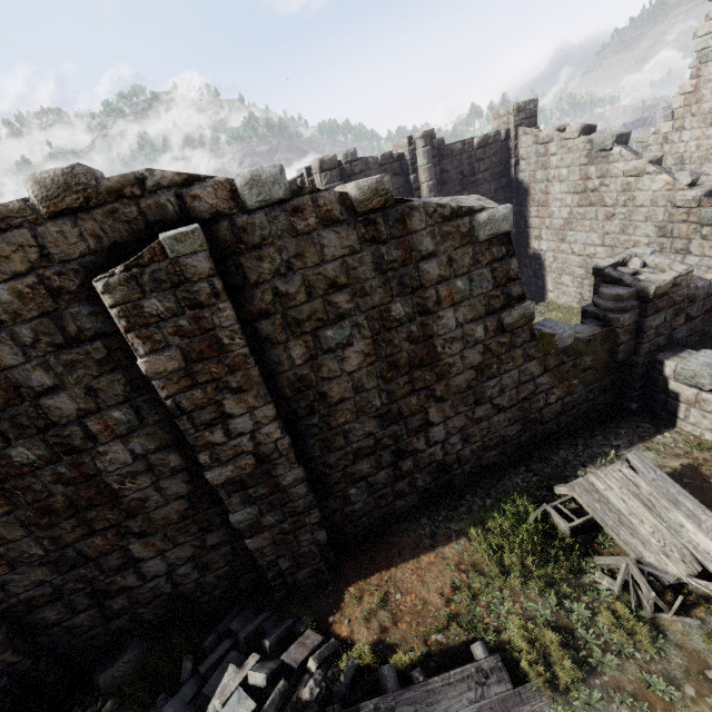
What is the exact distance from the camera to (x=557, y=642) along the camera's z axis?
522cm

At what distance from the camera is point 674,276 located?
7.68 metres

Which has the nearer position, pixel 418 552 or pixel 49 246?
pixel 49 246

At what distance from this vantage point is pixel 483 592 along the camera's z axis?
6.16 m

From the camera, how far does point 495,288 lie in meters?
6.56

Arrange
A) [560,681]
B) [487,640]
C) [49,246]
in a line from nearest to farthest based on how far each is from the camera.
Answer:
1. [49,246]
2. [560,681]
3. [487,640]

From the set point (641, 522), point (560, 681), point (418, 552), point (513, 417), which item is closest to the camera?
point (560, 681)

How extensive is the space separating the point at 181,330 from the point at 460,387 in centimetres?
511

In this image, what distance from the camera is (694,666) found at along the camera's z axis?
469 centimetres

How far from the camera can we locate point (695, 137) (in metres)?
13.9

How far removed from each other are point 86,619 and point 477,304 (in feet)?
28.9

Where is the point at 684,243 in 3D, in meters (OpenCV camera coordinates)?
(10.24, -3.52, 11.09)

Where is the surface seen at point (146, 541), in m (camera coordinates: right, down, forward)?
(-3.49, 3.09, 5.93)

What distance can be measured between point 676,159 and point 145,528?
2193 centimetres

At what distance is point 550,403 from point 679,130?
14605mm

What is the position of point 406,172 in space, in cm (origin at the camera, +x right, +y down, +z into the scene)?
(208, -750, 1459)

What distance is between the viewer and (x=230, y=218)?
4637 mm

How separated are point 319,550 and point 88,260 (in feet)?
20.0

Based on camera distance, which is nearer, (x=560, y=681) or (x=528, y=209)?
(x=560, y=681)

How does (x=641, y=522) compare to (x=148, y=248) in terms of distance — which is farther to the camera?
(x=641, y=522)

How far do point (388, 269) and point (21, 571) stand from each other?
729 centimetres

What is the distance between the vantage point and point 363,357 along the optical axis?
6094 mm

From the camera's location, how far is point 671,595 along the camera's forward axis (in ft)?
17.7
